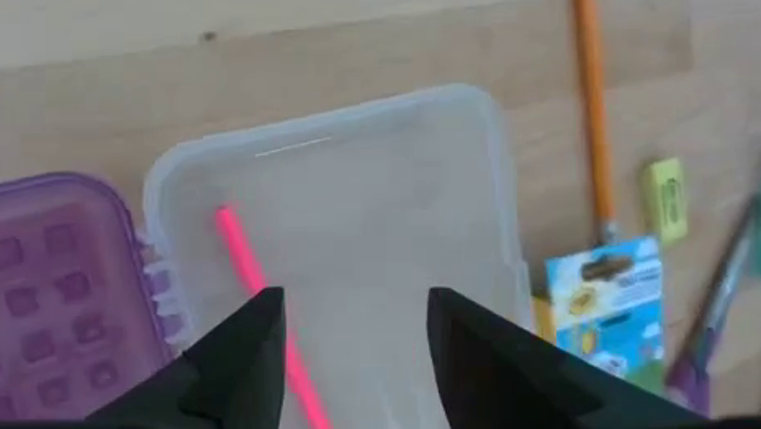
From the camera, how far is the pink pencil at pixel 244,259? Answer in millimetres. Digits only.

200

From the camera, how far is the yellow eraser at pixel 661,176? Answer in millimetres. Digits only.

275

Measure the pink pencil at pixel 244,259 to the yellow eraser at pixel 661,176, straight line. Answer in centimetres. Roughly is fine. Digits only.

23

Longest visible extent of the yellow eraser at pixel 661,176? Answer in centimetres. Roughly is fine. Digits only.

5

